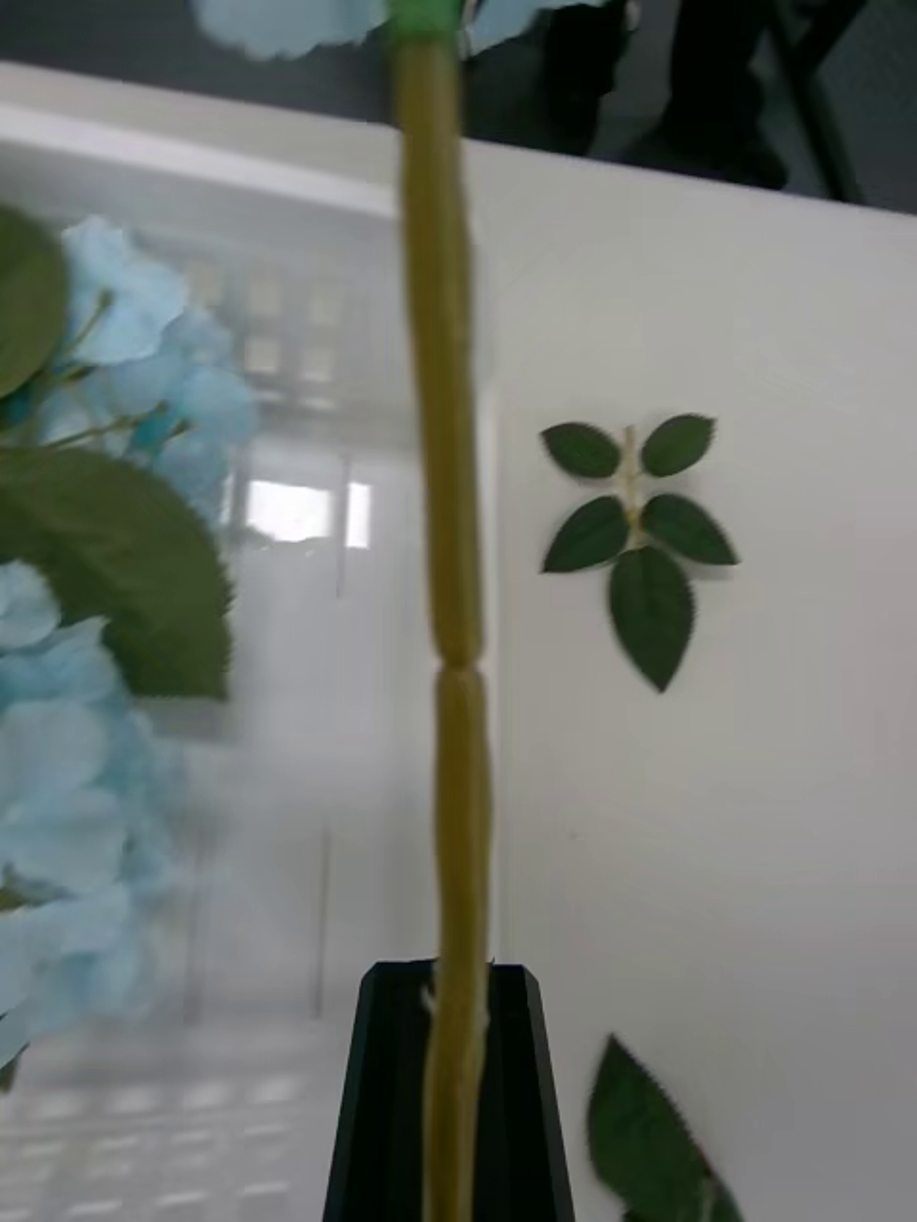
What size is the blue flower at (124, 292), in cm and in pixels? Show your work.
Actual size: about 4.7 cm
Endpoints: (124, 233), (126, 359)
Size in the image = sqrt((126 - 124)^2 + (359 - 233)^2) = 126 px
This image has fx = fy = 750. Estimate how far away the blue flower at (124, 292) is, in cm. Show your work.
Distance = focal length * actual size / size in the image = 750 * 4.7 / 126 = 28.0 cm
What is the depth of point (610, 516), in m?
0.405
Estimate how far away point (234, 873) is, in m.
0.309
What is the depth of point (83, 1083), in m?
0.276
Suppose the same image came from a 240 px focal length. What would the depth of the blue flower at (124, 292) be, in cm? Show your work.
Distance = focal length * actual size / size in the image = 240 * 4.7 / 126 = 9.0 cm
